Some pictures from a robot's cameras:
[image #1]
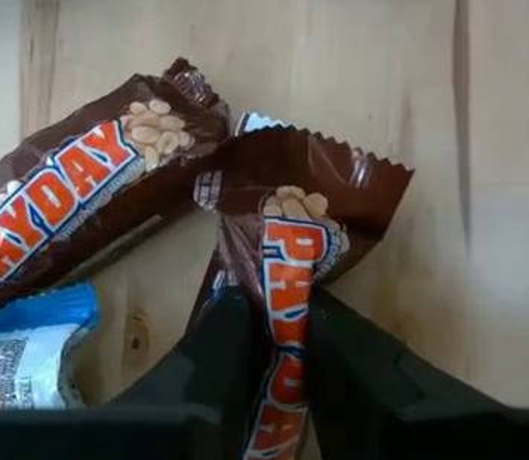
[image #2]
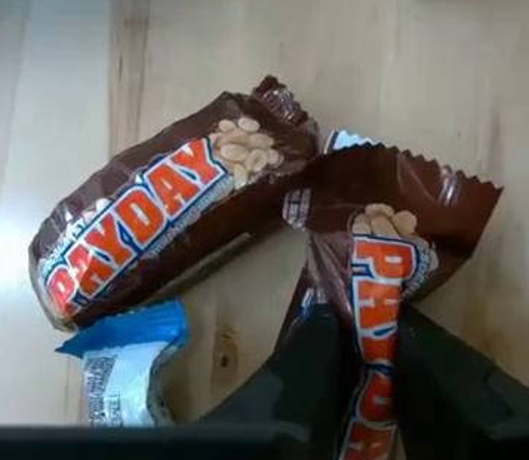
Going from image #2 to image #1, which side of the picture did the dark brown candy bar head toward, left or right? left
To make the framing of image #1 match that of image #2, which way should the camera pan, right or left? left
